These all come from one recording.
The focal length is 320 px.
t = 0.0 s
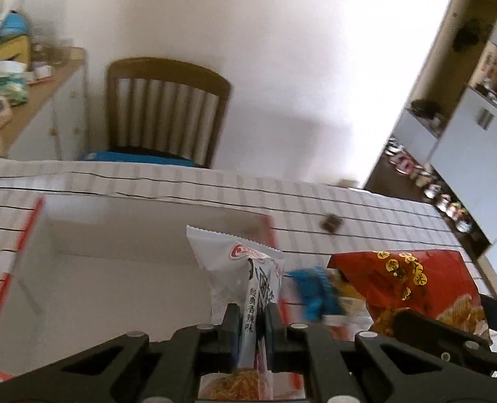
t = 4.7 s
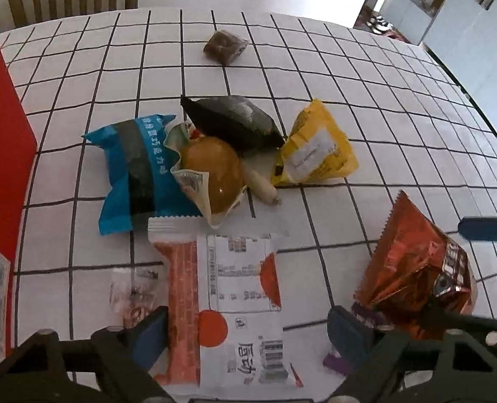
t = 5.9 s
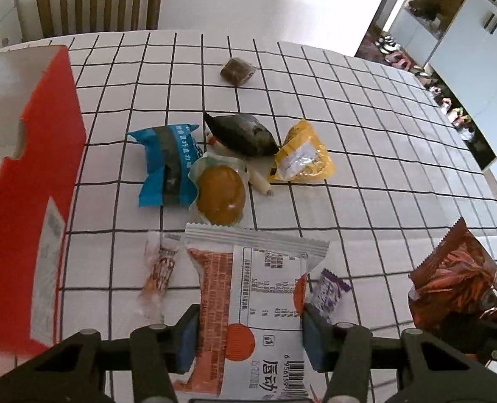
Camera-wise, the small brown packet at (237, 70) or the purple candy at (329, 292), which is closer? The purple candy sits closer.
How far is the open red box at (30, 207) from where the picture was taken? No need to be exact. About 0.15 meters.
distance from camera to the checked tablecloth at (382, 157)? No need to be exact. The checked tablecloth at (382, 157) sits about 0.33 meters away.
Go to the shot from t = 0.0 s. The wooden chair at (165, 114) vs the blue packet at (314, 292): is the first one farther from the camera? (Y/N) Y
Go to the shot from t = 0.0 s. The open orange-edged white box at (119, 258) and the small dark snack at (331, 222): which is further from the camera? I think the small dark snack.
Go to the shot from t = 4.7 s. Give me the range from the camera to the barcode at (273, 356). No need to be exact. The camera is 0.13 meters from the barcode at (273, 356).
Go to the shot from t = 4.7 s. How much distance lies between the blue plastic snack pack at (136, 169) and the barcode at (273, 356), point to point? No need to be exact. roughly 0.12 meters
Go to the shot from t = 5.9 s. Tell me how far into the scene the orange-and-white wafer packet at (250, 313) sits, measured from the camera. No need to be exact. Depth: 0.12 meters.
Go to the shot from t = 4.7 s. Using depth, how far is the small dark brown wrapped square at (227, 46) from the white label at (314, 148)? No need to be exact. About 0.14 meters, straight-line.
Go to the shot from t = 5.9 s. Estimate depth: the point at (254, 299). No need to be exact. The depth is 0.13 meters.
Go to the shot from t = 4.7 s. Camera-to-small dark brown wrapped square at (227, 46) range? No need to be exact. 0.26 meters, roughly.
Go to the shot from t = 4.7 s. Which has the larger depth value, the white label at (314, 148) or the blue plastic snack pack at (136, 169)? That would be the white label.
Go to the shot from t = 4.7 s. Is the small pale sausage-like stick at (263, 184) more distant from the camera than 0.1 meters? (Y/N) Y
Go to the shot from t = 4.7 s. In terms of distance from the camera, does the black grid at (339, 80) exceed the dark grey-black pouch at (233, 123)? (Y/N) Y
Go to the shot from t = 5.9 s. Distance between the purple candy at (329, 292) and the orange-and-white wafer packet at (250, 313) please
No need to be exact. It's about 0.12 meters.
